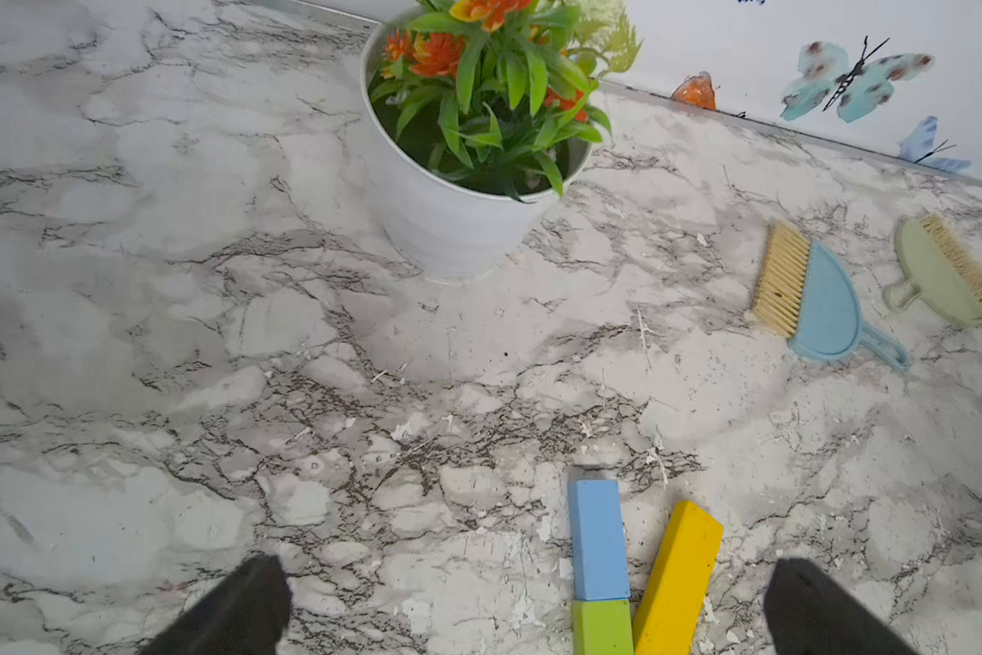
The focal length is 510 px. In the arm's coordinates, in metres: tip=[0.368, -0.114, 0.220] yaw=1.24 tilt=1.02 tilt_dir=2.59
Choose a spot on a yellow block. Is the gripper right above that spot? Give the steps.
Yellow block: pixel (664, 629)
Going straight down, the gripper lands at: (393, 591)
Gap right in the image ≈ 0.151 m
Gap up in the image ≈ -0.018 m
Image right, in the arm's axes = (cos(yaw), sin(yaw)) = (cos(1.24), sin(1.24)) = (0.325, 0.946)
Image up, in the arm's axes = (-sin(yaw), cos(yaw)) = (-0.946, 0.325)
Move = gap right × image right + gap up × image up = 0.151 × (0.325, 0.946) + (-0.018) × (-0.946, 0.325) = (0.066, 0.137) m
New position = tip + move = (0.368, -0.114) + (0.066, 0.137) = (0.434, 0.023) m
Distance to move = √(0.066² + 0.137²) = 0.152 m
Lined up (within 0.02 m)? 0.152 ≥ 0.02, so no
